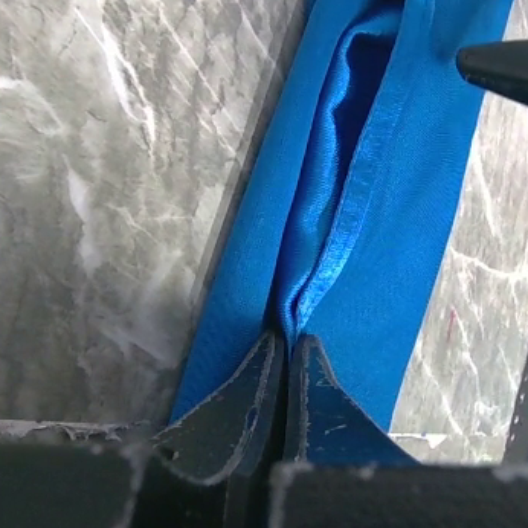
The Euclidean distance from the gripper fingertips to the blue cloth located at (338,241) is 1.1 inches.
